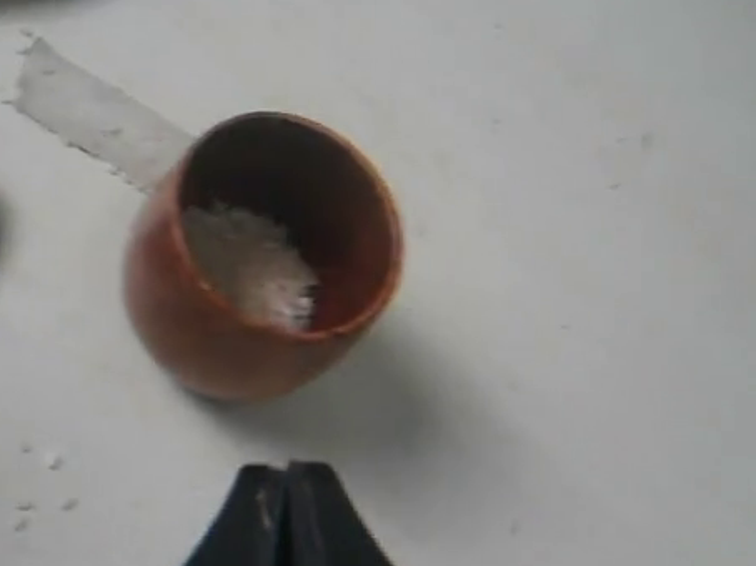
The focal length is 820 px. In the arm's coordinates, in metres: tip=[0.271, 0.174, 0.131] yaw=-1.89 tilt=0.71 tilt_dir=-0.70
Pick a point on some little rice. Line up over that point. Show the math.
Little rice: at (248, 263)
Where the gripper would land: (137, 537)
Error right in the image ≈ 0.027 m
Error up in the image ≈ 0.086 m
Image right, in the arm's axes = (cos(yaw), sin(yaw)) = (cos(-1.89), sin(-1.89)) = (-0.314, -0.949)
Image up, in the arm's axes = (-sin(yaw), cos(yaw)) = (0.949, -0.314)
Move = error right × image right + error up × image up = 0.027 × (-0.314, -0.949) + 0.086 × (0.949, -0.314) = (0.073, -0.053) m
New position = tip + move = (0.271, 0.174) + (0.073, -0.053) = (0.344, 0.121) m
Distance to move = √(0.073² + (-0.053)²) = 0.090 m
Lined up before the move (within 0.02 m)? 0.090 ≥ 0.02, so no
